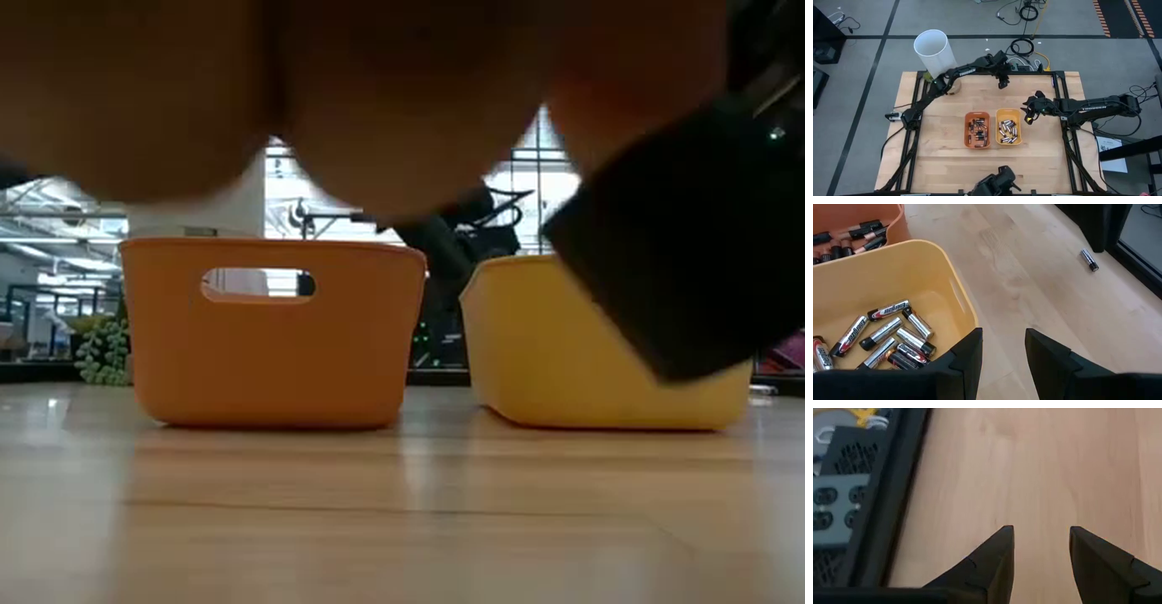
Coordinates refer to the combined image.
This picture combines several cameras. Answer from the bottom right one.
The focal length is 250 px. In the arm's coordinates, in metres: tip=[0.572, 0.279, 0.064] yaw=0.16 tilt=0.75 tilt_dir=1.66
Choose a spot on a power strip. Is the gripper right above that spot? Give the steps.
Power strip: pixel (818, 509)
Where the gripper would land: (1034, 555)
Error right in the image ≈ -0.128 m
Error up in the image ≈ 0.023 m
Image right, in the arm's axes = (cos(yaw), sin(yaw)) = (cos(0.16), sin(0.16)) = (0.987, 0.159)
Image up, in the arm's axes = (-sin(yaw), cos(yaw)) = (-0.159, 0.987)
Move = error right · image right + error up · image up = -0.128 · (0.987, 0.159) + 0.023 · (-0.159, 0.987) = (-0.130, 0.002) m
New position = tip + move = (0.572, 0.279) + (-0.130, 0.002) = (0.442, 0.281) m
Length of the move = √((-0.130)² + 0.002²) = 0.130 m
Lined up (within 0.02 m)? 0.130 ≥ 0.02, so no
